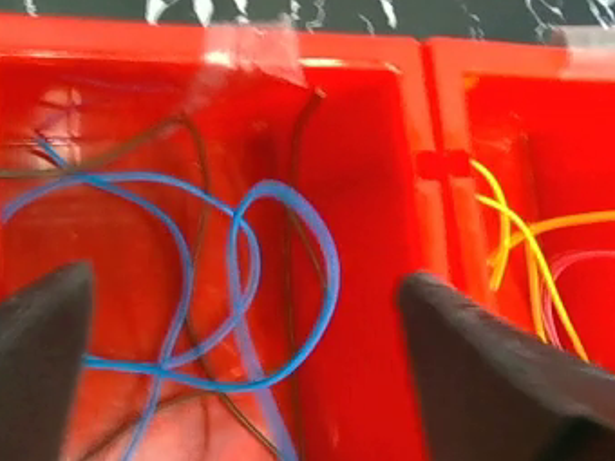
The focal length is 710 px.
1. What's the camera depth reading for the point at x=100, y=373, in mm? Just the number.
215
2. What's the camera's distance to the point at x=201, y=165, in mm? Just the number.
229
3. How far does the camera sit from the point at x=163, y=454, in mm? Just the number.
222
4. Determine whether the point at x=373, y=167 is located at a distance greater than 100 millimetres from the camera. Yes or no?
Yes.
